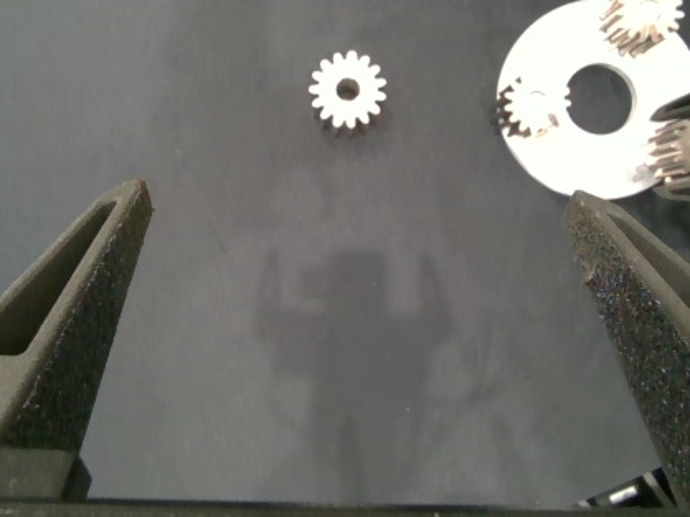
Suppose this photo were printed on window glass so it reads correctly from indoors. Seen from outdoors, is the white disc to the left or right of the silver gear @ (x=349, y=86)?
Left.
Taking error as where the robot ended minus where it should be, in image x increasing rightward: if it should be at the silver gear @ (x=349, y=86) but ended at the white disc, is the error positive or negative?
Positive.
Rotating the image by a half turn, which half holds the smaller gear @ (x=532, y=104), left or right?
Left.
